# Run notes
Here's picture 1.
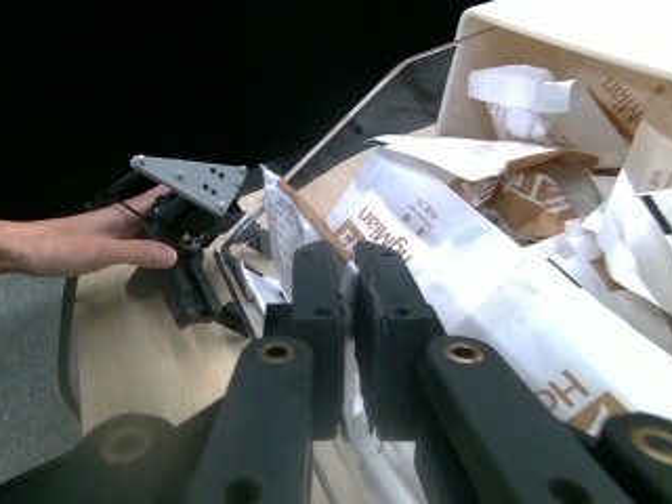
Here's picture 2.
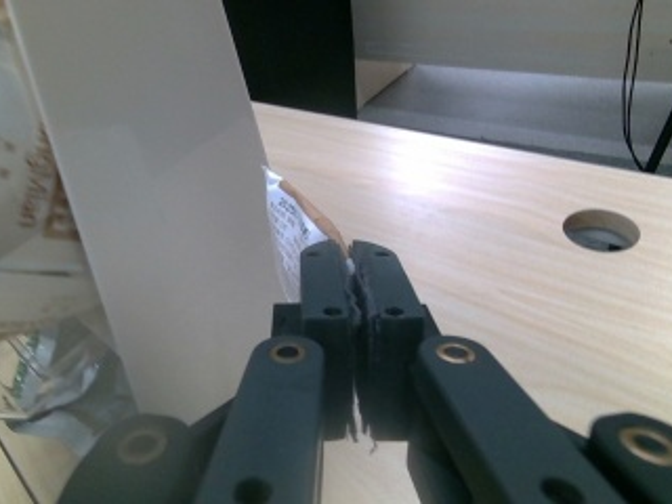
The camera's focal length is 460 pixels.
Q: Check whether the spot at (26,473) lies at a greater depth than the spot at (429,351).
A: Yes
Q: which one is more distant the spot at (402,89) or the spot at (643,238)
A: The farther one is the spot at (402,89).
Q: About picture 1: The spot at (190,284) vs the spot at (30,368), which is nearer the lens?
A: The spot at (190,284), by the look of it.
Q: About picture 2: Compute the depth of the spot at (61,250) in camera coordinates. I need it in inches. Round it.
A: 5 inches from the camera.
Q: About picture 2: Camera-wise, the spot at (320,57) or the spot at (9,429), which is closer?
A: The spot at (9,429), by the look of it.
